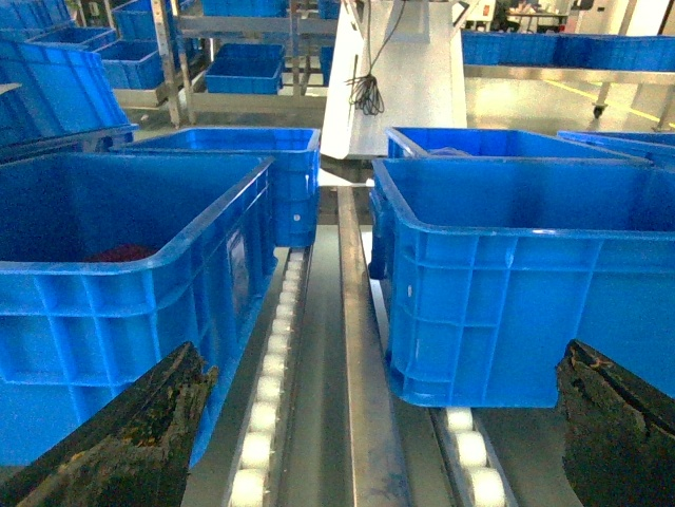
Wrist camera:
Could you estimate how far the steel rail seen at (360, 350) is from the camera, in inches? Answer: 15.7
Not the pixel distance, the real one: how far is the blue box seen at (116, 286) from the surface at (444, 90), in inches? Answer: 49.2
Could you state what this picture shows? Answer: The picture shows a robot gripper's view of blue plastic bins arranged along metal tracks with white rollers, with further bins on racks behind them.
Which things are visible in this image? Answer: Blue bins, metal rails, white rollers, storage racks, a pale panel, a dark bundle of cord and two dark gripper fingers are visible.
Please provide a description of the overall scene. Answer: Large blue bins stand in rows on either side of a metal track lined with white rollers. More blue containers rest on racks in the background, where a pale upright panel with a dark bundle of cord is also visible. Two dark, textured gripper fingers appear at the lower left and lower right of the view.
